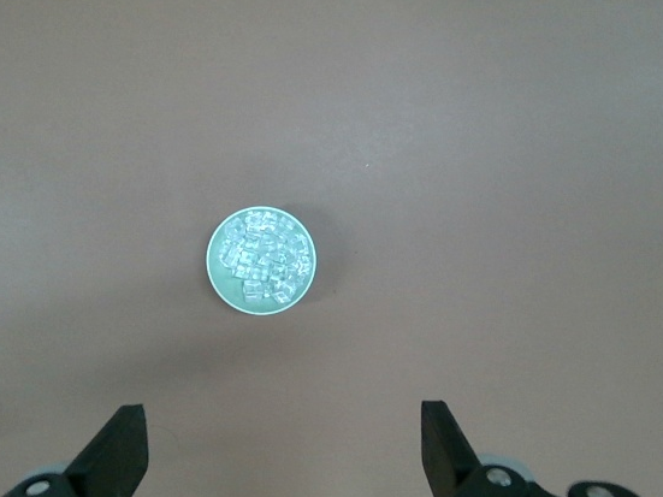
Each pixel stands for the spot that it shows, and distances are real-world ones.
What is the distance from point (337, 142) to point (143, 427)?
50.7 cm

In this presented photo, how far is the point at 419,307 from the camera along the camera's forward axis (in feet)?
2.089

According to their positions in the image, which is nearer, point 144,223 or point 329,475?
point 144,223

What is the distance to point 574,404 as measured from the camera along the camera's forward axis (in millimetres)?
665

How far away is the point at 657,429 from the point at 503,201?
0.398 meters

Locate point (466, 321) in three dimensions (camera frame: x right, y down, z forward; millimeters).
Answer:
(183, 100, 643)

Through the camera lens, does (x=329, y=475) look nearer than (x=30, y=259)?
No

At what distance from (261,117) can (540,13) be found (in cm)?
38.8

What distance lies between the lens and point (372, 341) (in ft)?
2.091

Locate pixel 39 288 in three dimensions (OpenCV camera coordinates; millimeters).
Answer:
(-390, 53, 604)

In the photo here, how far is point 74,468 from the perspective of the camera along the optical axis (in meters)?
0.113

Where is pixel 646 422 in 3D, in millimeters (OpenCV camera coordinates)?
(447, 248, 674)

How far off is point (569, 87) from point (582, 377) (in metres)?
0.398

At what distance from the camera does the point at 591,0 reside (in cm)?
60.9

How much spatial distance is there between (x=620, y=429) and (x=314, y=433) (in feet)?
1.424

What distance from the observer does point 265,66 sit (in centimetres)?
59.2

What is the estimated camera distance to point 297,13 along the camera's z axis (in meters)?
0.588

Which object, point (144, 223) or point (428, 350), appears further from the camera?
point (428, 350)

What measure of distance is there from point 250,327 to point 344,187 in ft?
0.742

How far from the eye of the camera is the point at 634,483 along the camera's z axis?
683 mm

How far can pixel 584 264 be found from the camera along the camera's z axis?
2.115 feet
